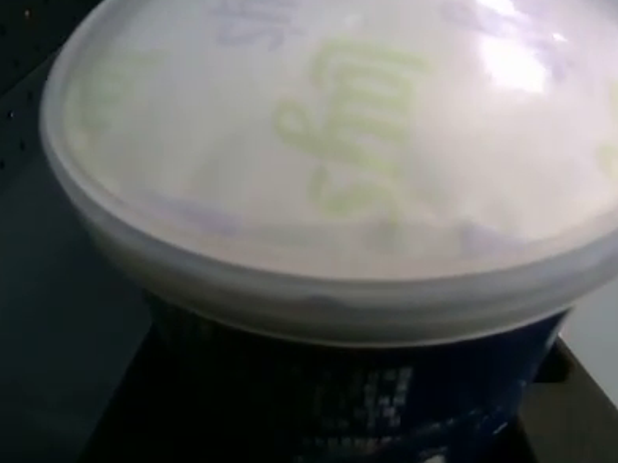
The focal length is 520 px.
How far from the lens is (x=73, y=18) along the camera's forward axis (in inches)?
16.04

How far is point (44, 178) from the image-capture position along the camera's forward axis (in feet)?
1.186

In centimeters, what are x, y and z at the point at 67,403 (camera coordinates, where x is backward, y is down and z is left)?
(-24.2, 8.3, 11.5)

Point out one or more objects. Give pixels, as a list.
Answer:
- lid (363, 129)

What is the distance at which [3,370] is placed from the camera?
0.835 ft

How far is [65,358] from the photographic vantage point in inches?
10.16

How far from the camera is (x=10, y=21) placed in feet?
1.137

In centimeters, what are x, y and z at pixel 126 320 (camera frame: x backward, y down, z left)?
(-27.4, 4.8, 9.7)

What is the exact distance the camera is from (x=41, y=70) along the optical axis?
0.382 meters

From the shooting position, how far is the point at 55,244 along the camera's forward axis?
1.033 feet

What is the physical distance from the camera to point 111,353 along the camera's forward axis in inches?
10.25
